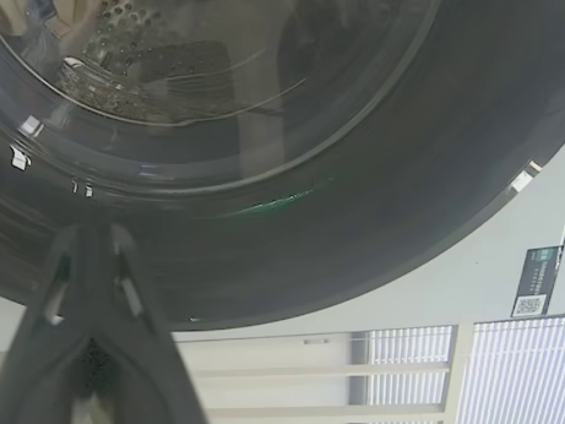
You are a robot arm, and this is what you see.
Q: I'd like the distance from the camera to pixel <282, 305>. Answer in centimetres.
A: 39.0 centimetres
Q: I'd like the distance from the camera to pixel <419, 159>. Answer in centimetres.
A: 35.2 centimetres
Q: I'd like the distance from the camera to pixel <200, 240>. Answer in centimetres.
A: 36.6 centimetres
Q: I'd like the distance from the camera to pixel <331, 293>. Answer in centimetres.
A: 38.9 centimetres
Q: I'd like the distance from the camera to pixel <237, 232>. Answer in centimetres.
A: 36.7 centimetres
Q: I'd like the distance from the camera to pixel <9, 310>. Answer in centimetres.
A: 41.5 centimetres
